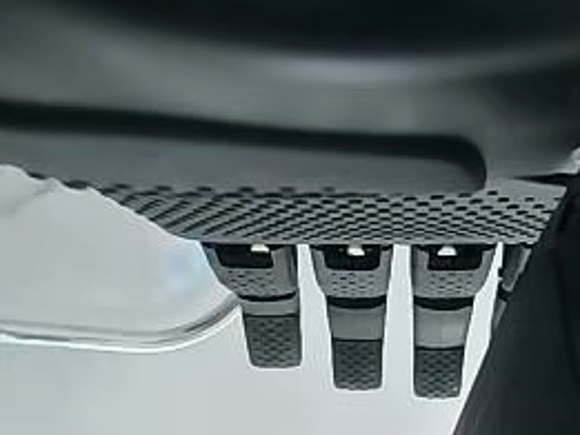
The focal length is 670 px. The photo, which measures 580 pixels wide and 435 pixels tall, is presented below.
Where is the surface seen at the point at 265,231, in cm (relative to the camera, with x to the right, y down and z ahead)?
(-0.4, 0.3, 12.6)

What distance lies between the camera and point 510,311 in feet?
0.197

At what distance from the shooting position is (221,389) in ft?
2.256

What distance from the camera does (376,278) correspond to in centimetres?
16.0

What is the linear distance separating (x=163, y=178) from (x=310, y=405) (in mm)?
674

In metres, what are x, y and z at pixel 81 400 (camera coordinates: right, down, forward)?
(-0.196, 0.174, 0.651)

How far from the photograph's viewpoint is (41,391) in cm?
63.9

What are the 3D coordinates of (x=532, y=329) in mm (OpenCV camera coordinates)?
(21, 9, 55)

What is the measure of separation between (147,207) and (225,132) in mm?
47

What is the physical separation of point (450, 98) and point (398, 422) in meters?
0.744

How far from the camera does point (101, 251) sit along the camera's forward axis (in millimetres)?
644

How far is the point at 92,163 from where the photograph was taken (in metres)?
0.073

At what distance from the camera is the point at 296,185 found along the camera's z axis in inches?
2.94

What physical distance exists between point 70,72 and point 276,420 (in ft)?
2.251

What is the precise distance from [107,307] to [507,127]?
62.8cm

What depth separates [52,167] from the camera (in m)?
0.074

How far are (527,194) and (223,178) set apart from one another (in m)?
0.047

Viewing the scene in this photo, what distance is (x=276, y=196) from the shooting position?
102 mm
